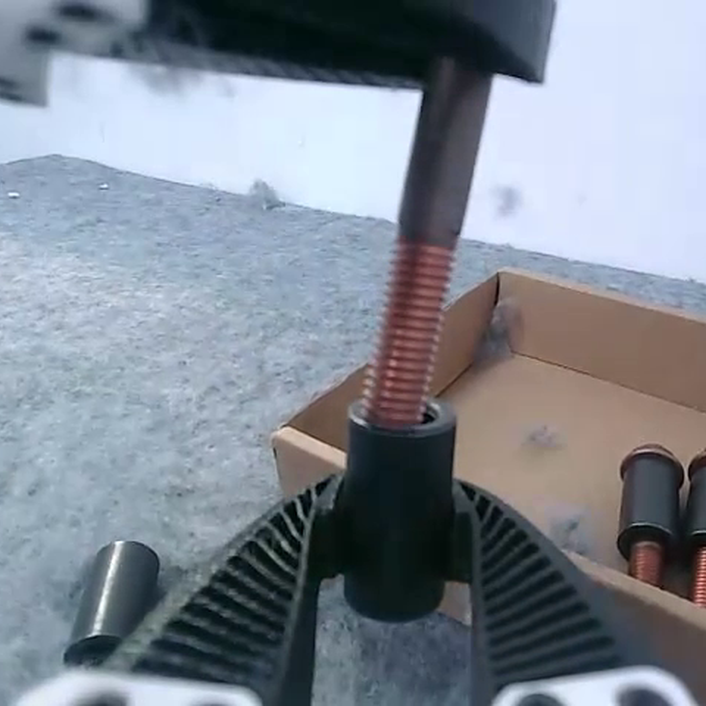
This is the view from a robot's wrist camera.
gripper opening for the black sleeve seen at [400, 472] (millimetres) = 20
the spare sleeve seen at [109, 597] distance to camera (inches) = 7
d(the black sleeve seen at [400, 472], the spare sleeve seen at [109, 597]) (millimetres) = 120
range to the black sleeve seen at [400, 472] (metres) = 0.11
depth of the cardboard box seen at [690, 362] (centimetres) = 27
